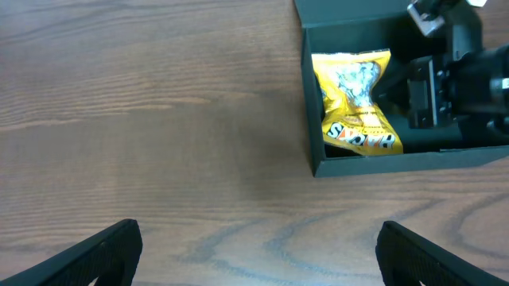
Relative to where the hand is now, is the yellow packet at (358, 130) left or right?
Right

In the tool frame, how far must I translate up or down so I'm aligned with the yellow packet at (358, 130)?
51 mm down

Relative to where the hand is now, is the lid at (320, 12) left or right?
Right

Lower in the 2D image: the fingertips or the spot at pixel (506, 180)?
The fingertips

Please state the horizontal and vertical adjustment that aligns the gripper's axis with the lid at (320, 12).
106 mm right, 80 mm up

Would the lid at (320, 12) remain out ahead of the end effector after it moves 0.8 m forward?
No

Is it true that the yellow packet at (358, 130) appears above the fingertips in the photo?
Yes

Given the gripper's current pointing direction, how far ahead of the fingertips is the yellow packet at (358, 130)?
216 mm

